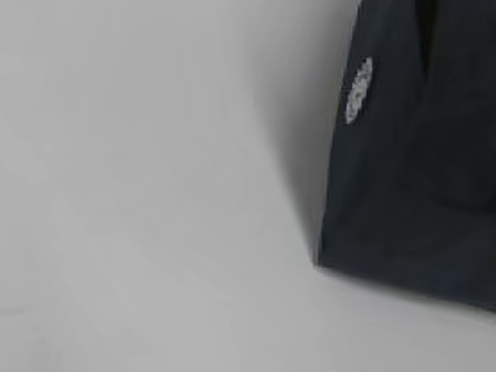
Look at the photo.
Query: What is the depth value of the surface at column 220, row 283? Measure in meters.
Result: Roughly 0.419 meters.
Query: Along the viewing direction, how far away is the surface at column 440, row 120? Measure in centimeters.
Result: Roughly 33.2 centimeters.
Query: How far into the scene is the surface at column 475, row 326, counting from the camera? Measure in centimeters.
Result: Roughly 42.1 centimeters.
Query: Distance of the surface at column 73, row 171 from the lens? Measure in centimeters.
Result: Roughly 45.7 centimeters.
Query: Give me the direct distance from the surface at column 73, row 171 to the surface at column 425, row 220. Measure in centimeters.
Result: Roughly 18.4 centimeters.
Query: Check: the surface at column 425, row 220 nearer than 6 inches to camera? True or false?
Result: False.
